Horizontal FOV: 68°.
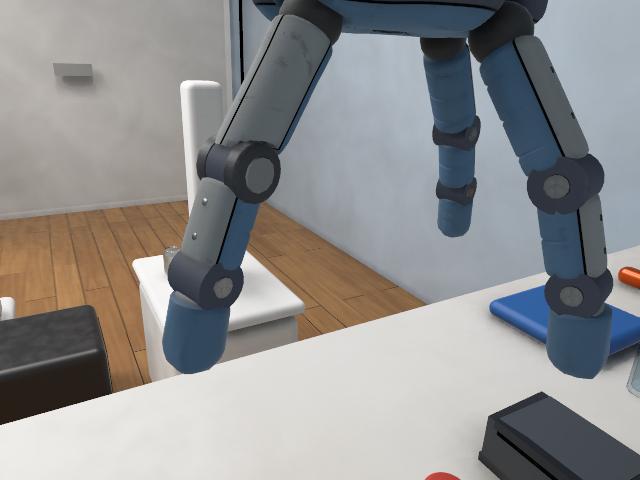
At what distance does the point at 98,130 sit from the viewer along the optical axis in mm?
3620

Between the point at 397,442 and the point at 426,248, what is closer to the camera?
the point at 397,442

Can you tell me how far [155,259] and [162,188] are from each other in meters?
2.523

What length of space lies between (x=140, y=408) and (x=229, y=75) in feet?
12.851

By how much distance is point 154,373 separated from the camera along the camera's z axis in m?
1.631

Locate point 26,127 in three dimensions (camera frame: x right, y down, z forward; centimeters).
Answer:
(-209.7, -80.4, 338.5)

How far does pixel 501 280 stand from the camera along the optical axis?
2016 millimetres

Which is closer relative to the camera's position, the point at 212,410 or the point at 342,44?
the point at 212,410

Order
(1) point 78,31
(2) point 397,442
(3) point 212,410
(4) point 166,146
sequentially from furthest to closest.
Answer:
(4) point 166,146
(1) point 78,31
(3) point 212,410
(2) point 397,442

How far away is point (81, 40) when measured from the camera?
3383mm

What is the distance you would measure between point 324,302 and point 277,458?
6.799 feet

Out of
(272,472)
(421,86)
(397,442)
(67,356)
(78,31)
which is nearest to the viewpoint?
(272,472)

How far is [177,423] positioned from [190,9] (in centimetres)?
389.4

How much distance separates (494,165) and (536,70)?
1954mm

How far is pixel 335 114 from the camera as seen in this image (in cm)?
295.5

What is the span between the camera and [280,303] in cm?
137.5

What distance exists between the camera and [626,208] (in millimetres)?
1530

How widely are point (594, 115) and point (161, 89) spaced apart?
10.387 feet

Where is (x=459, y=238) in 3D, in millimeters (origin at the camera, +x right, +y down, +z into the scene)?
(645, -7, 2192)

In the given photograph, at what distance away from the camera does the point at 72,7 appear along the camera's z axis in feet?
10.812

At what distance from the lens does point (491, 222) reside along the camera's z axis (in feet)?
6.615

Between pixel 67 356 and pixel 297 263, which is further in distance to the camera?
pixel 297 263

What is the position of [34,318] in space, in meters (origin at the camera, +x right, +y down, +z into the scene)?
(-0.964, 0.265, 1.600)
